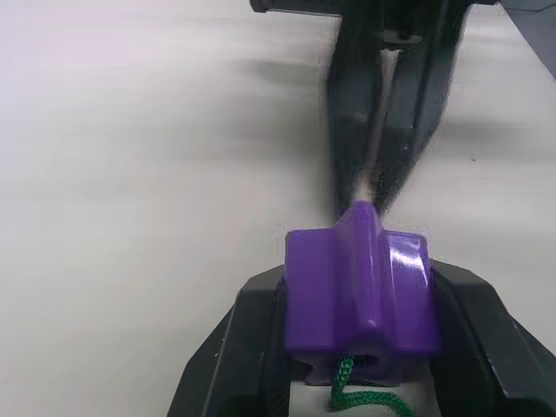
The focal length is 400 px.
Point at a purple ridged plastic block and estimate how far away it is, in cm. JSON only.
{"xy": [356, 275], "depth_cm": 7.5}
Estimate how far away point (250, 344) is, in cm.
6.6
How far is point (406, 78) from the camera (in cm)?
11.5
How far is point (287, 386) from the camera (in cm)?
7.9
